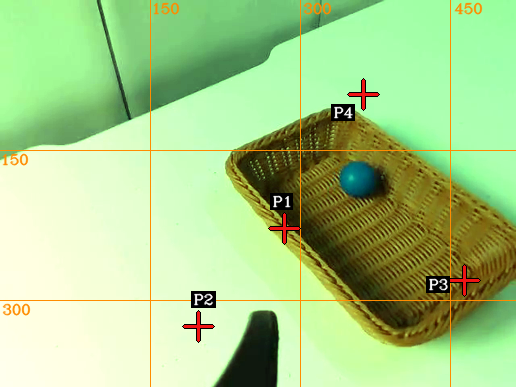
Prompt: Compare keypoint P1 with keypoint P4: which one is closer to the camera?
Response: Keypoint P1

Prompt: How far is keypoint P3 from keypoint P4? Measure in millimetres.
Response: 349 mm

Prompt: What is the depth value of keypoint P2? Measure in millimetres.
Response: 507 mm

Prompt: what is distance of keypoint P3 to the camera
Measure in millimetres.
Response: 532 mm

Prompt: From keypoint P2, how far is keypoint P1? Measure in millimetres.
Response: 134 mm

